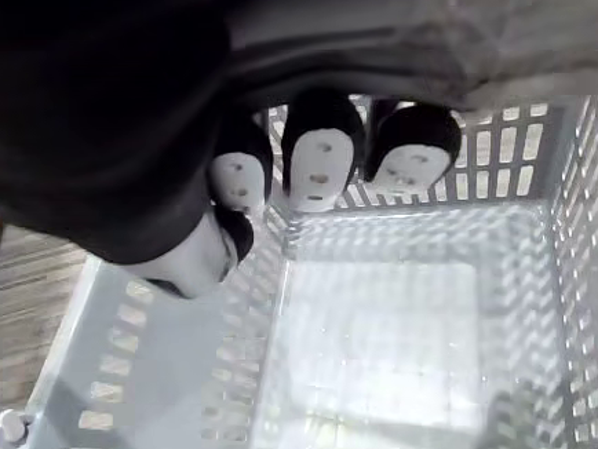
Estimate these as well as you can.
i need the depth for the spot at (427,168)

about 93 mm

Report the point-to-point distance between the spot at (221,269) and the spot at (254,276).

about 226 mm

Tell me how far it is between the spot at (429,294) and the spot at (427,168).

about 272 mm

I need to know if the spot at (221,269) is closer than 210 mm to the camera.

yes

